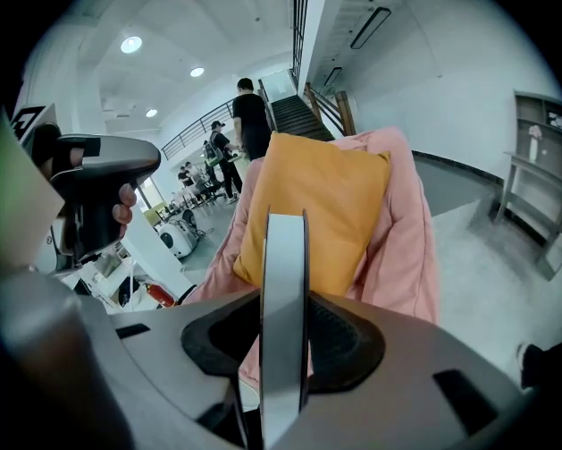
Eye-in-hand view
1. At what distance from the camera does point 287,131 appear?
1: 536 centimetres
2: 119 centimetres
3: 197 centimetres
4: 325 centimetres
4
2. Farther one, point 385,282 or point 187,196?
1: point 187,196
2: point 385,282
1
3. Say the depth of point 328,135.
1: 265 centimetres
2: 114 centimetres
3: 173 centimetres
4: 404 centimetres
1
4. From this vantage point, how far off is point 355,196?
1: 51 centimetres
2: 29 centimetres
2
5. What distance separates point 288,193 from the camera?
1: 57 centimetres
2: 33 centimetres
2
